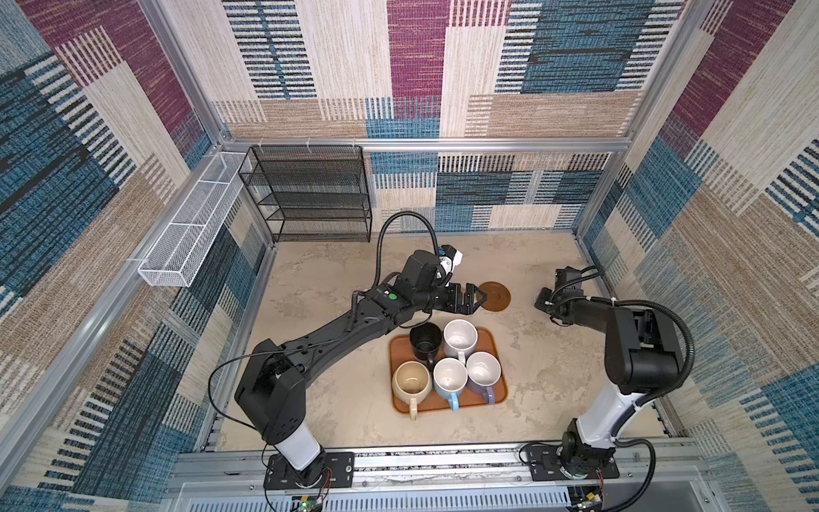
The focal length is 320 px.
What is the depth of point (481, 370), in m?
0.875
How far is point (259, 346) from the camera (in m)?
0.465
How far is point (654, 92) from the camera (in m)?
0.842
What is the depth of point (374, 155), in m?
1.010
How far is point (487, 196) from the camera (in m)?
1.147
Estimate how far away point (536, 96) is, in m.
0.872
